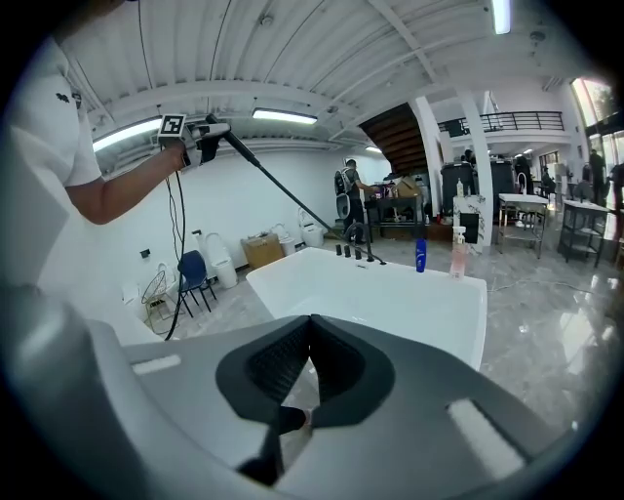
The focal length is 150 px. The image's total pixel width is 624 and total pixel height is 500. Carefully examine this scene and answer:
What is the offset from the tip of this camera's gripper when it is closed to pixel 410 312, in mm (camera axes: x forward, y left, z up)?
(633, -595, -346)

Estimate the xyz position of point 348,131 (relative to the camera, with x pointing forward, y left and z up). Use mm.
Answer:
(3347, -977, 3071)

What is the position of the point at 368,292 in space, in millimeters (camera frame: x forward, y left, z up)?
(981, -394, -335)

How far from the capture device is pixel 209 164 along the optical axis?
2465 mm

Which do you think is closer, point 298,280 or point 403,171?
point 298,280

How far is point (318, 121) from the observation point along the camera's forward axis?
2.795 meters

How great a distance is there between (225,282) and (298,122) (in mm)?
3617

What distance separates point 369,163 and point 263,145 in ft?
14.228

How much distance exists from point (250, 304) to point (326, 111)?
12.415ft

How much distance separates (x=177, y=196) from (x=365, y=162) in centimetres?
597.8

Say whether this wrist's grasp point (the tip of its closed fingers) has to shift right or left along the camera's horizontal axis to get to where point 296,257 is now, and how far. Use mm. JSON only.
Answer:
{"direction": "left", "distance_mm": 154}

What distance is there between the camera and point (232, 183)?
280.9 cm

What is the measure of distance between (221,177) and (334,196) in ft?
10.368

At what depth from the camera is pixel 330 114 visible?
258.8 cm

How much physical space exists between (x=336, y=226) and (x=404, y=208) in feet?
6.616

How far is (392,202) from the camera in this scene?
2352 millimetres

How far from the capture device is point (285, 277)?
4.594 ft

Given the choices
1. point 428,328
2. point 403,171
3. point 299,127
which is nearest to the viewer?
point 428,328

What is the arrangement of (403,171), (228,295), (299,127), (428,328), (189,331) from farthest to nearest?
(403,171), (299,127), (228,295), (189,331), (428,328)

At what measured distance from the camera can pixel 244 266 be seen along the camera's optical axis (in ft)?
10.356

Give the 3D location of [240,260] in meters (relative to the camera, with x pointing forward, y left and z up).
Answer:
(3.095, 1.609, -0.338)

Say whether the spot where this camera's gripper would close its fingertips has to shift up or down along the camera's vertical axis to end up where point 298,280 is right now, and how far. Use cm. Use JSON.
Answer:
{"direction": "down", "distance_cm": 31.1}

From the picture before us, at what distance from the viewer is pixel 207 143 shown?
30.4 cm

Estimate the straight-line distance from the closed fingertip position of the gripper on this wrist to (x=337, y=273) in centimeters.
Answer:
113.5

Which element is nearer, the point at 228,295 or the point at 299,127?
the point at 228,295

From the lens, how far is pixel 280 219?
3.535 metres

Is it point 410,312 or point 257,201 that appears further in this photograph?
point 257,201
